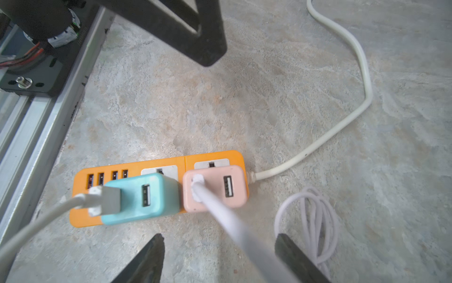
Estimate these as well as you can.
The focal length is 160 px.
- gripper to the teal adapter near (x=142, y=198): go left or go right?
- left
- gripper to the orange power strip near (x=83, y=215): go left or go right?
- left
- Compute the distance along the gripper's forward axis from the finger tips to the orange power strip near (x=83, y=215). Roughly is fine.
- around 0.04 metres
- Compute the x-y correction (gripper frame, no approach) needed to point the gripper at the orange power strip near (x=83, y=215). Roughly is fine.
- left 0.12 metres, down 0.02 metres
